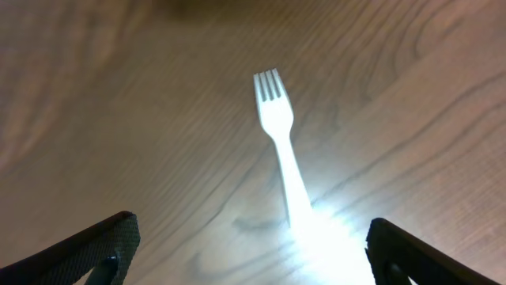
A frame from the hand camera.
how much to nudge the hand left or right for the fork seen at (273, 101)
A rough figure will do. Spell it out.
right: two centimetres
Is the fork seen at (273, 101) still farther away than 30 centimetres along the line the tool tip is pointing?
no
